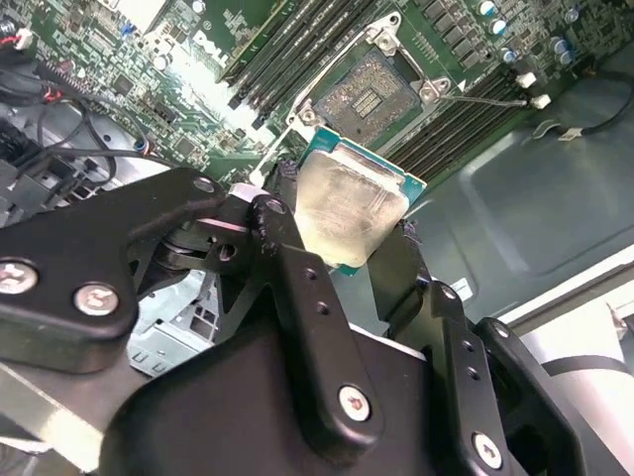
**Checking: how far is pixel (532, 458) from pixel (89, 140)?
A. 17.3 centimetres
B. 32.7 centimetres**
B

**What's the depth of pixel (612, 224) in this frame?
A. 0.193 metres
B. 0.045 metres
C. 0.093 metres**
A

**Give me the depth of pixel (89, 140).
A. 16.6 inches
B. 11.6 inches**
B

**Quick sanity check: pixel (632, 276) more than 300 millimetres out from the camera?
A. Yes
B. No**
B

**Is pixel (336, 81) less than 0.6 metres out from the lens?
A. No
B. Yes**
B

